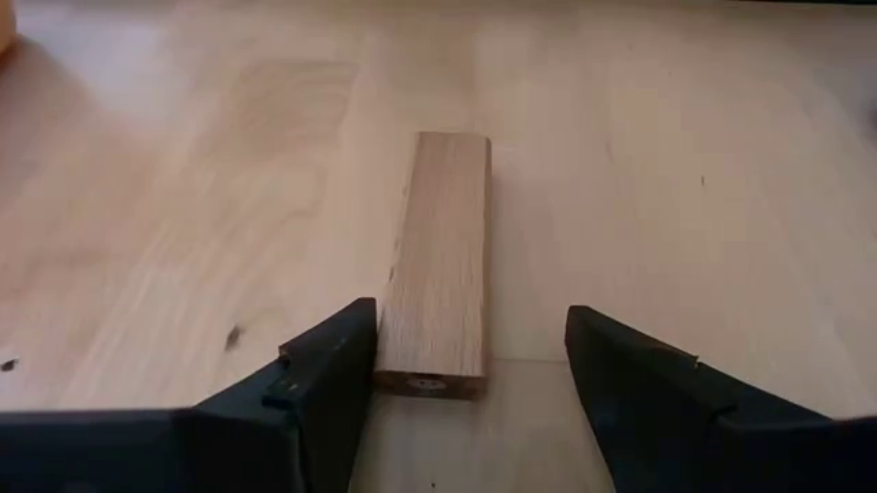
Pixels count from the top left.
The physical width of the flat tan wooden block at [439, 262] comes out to 2.1 centimetres.
